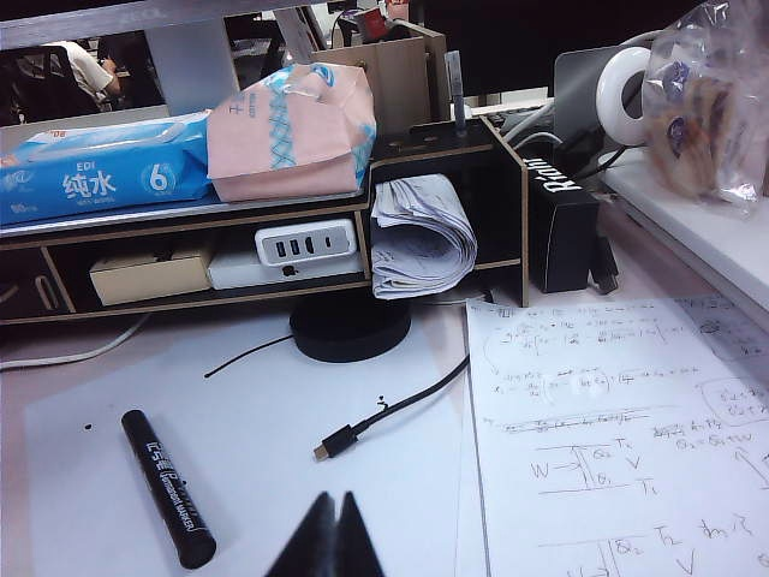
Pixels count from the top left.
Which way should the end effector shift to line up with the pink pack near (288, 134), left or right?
left
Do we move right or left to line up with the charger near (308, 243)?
left
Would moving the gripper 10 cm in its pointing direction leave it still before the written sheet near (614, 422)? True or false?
True.
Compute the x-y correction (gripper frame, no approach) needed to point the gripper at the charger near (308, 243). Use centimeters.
left by 6.3, down by 11.3
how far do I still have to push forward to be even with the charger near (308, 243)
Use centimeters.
32.0
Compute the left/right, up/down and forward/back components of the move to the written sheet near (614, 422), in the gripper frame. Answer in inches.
right by 5.5, down by 6.2, forward by 7.0
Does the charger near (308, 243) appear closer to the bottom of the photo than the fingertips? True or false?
False.
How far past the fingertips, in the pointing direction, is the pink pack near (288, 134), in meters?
0.333
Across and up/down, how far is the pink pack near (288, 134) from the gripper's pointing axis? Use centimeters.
left by 7.2, down by 3.1
